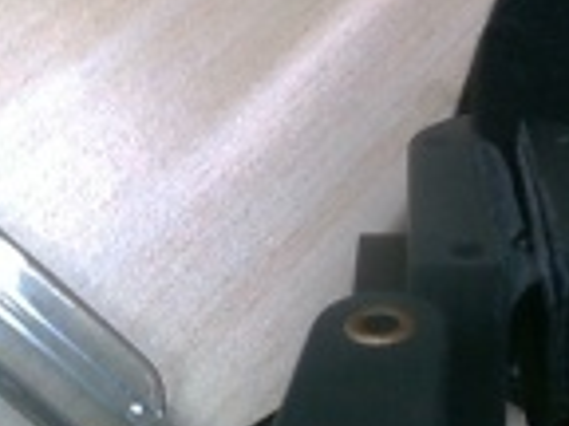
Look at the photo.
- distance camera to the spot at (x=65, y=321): 10 centimetres
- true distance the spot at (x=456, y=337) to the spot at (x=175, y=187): 5 centimetres
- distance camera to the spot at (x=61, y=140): 11 centimetres
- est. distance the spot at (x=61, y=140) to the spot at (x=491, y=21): 6 centimetres
